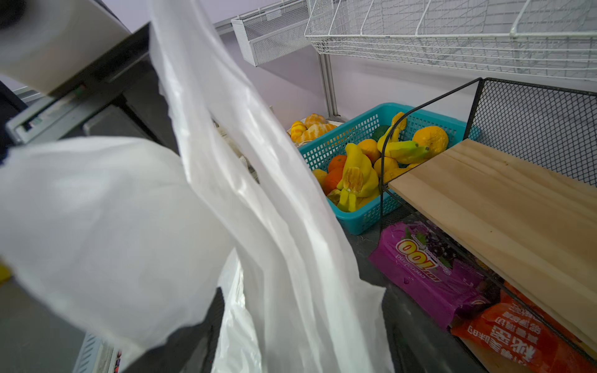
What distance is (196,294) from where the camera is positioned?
0.450 ft

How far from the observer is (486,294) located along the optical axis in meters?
0.259

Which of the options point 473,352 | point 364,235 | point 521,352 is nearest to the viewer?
point 521,352

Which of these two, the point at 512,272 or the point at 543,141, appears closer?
the point at 512,272

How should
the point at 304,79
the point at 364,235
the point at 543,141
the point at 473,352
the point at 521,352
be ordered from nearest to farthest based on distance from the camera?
the point at 521,352 → the point at 543,141 → the point at 473,352 → the point at 364,235 → the point at 304,79

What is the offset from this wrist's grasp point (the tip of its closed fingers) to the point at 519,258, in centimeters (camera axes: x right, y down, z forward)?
(19.8, 1.7, 9.4)

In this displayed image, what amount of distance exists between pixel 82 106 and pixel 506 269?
0.320m

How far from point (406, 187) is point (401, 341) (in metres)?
0.231

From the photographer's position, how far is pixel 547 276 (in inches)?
6.86

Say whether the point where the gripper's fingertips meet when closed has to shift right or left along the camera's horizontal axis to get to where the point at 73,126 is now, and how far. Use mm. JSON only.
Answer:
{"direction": "left", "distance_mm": 109}

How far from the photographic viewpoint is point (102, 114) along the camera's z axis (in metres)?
0.102

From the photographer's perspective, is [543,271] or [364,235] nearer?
[543,271]

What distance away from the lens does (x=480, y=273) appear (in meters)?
0.274

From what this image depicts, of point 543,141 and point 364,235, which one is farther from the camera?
point 364,235

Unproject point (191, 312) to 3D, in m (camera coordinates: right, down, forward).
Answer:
(-0.071, 0.080, 0.134)

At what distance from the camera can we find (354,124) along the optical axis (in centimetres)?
58.6

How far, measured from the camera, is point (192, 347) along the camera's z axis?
2.79 inches

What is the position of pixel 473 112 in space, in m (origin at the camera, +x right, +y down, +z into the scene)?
(0.249, -0.091, 0.304)

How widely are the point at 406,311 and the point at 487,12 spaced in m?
0.466

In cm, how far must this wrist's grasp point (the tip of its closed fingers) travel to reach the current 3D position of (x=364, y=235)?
37.1

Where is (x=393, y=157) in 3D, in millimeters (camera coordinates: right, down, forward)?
(214, -48, 490)

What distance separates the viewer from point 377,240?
420 millimetres

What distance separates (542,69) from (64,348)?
33.99 inches

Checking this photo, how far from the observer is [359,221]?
1.276ft

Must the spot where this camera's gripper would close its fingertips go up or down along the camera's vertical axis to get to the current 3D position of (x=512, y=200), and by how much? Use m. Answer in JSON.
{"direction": "up", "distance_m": 0.029}

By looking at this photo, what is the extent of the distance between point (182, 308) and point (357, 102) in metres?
0.753

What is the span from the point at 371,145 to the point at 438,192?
309mm
